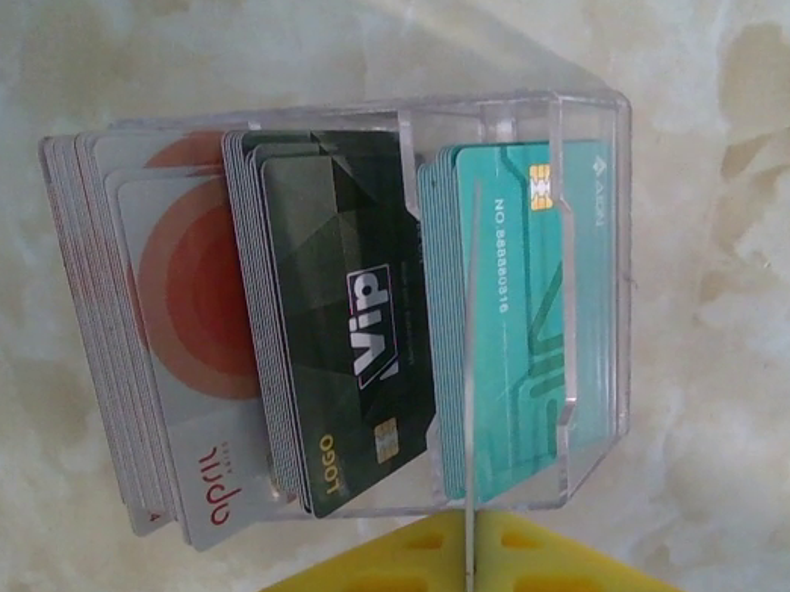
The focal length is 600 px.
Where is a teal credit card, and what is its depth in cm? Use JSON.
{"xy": [492, 211], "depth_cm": 13.8}
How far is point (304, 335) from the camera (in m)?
0.136
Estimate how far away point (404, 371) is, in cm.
16.5
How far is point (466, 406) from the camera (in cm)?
14.5
